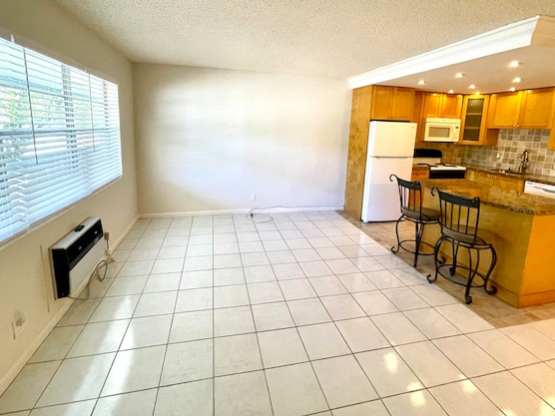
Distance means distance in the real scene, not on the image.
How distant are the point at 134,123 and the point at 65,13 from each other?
2.23m

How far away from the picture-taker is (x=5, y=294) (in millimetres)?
1839

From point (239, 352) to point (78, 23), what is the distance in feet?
10.1

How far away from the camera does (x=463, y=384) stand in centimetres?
187

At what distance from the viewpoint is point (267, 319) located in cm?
251

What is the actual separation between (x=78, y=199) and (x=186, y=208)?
8.30 feet

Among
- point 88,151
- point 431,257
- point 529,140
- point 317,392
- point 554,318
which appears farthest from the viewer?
point 529,140

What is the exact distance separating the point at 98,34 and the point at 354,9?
260cm

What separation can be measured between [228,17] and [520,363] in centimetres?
333

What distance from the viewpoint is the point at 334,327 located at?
241 centimetres

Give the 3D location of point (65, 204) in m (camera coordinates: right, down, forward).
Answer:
(-1.67, -0.03, 2.55)

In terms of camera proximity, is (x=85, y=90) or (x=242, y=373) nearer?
(x=242, y=373)

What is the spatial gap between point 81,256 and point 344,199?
4377 millimetres

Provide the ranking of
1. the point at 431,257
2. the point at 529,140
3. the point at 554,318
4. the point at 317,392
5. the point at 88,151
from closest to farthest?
the point at 317,392 → the point at 554,318 → the point at 88,151 → the point at 431,257 → the point at 529,140

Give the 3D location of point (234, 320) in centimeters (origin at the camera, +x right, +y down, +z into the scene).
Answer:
(-34, 88, 249)

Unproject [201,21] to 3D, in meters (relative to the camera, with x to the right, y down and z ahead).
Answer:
(-0.66, -1.62, 2.77)

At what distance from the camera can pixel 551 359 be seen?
2.09 meters

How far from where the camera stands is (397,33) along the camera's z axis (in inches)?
111

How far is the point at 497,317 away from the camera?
101 inches

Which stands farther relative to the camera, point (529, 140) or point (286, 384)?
point (529, 140)

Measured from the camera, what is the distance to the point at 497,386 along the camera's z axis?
186 cm

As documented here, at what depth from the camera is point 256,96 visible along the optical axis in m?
5.13

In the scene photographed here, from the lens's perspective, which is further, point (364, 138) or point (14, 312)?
point (364, 138)
